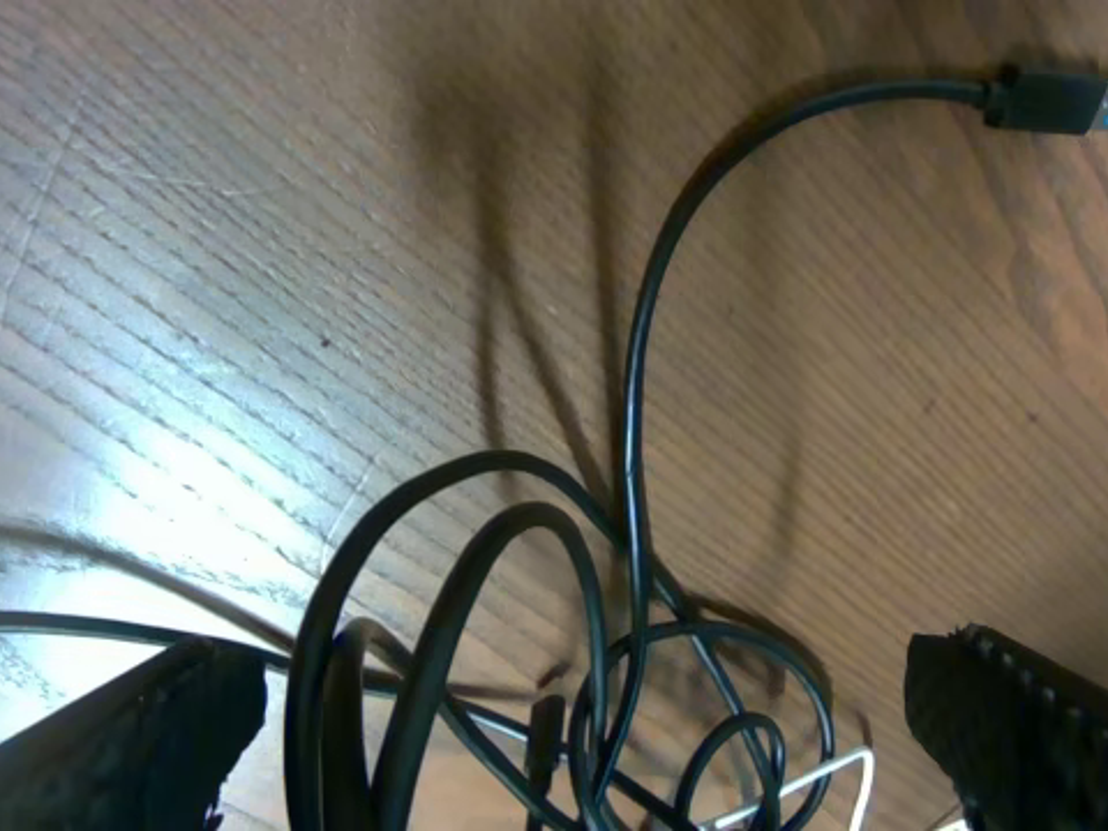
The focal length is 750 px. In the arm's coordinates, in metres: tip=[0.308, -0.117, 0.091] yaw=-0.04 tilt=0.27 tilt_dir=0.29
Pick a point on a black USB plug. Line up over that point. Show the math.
Black USB plug: pixel (1039, 102)
Spot straight below the gripper: (481, 407)
Gap right in the picture ≈ 0.142 m
Gap up in the picture ≈ 0.074 m
Picture right, in the arm's axes = (cos(yaw), sin(yaw)) = (cos(-0.04), sin(-0.04)) = (0.999, -0.040)
Picture up, in the arm's axes = (-sin(yaw), cos(yaw)) = (0.040, 0.999)
Move = gap right × picture right + gap up × picture up = 0.142 × (0.999, -0.040) + 0.074 × (0.040, 0.999) = (0.145, 0.068) m
Goal = tip + move = (0.308, -0.117) + (0.145, 0.068) = (0.453, -0.049) m
Length of the move = √(0.145² + 0.068²) = 0.160 m
Already lined up (within 0.02 m)? 0.160 ≥ 0.02, so no
